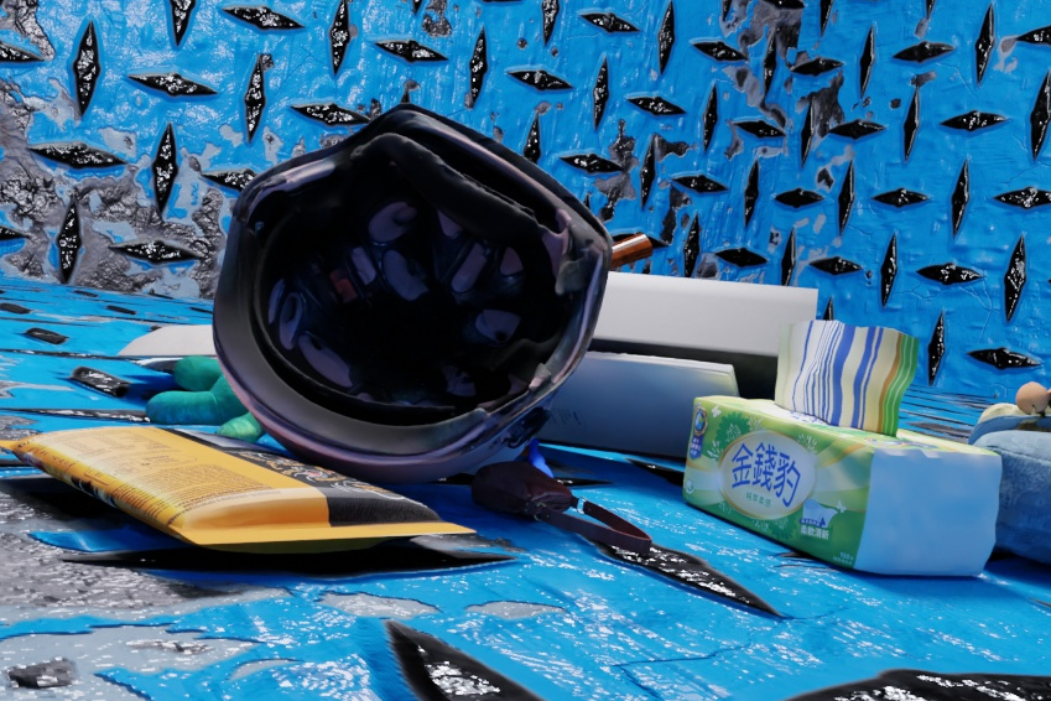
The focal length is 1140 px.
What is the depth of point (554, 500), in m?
0.656
